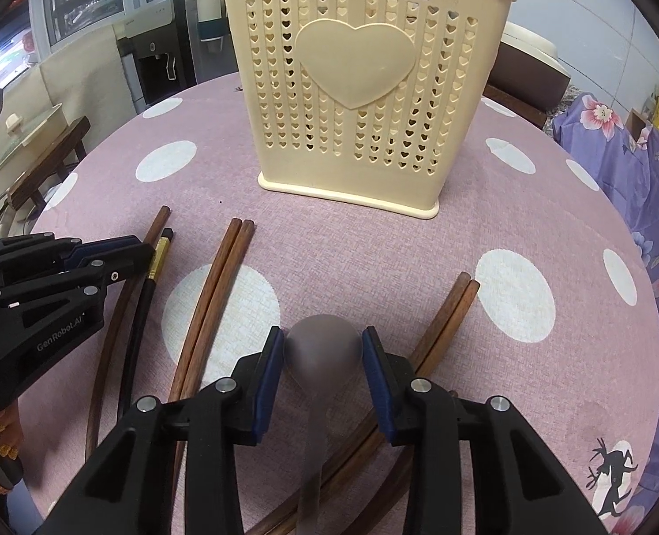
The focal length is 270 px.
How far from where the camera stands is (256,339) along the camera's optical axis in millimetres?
127

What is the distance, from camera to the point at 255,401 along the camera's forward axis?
0.235ft

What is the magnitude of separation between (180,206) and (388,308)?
0.535ft

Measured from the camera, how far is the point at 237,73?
376 millimetres

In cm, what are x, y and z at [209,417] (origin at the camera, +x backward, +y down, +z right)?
(-6.0, 4.1, -3.2)

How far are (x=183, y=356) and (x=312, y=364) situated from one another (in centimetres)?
6.5

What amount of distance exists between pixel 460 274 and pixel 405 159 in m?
0.074

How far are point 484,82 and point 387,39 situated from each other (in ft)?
0.167

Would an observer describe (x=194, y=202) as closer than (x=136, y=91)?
Yes

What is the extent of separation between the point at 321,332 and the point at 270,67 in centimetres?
13.5

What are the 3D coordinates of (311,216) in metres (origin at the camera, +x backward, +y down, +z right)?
(-0.173, -0.033, -0.012)

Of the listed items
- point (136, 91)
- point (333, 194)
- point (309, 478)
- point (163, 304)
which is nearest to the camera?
point (309, 478)

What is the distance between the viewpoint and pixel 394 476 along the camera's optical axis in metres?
0.089

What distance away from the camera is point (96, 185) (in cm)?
20.3

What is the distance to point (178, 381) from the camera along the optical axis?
107 mm

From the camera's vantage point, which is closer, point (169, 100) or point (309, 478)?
point (309, 478)

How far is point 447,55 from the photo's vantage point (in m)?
0.087

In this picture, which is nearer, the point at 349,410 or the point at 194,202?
the point at 349,410

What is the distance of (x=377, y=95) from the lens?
0.114 metres

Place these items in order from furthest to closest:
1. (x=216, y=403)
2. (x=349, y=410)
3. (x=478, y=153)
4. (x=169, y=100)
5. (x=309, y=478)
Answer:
(x=169, y=100), (x=478, y=153), (x=349, y=410), (x=309, y=478), (x=216, y=403)

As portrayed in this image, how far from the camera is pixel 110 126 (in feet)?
2.111

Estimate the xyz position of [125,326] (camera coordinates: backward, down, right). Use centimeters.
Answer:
(-12.5, 3.6, -12.1)

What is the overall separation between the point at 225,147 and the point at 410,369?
236mm
